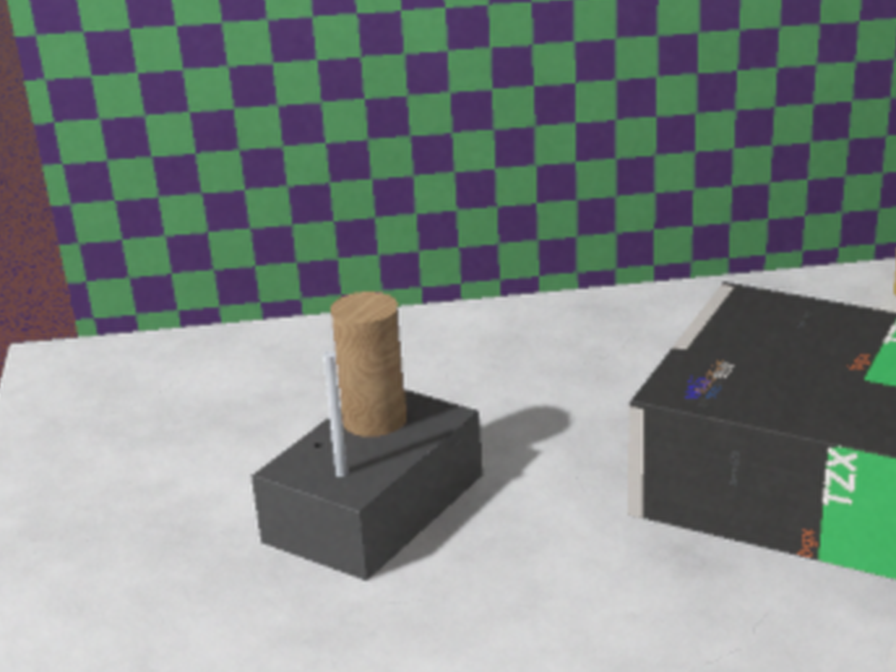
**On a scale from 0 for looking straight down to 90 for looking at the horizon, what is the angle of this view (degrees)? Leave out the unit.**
62

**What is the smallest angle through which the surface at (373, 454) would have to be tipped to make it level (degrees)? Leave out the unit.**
0

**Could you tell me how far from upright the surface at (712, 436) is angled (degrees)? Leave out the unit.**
0

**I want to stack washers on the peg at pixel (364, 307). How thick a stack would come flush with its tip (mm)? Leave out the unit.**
64

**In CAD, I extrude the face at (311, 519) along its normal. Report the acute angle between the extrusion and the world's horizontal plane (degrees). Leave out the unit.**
0

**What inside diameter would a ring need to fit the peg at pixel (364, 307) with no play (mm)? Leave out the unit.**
32

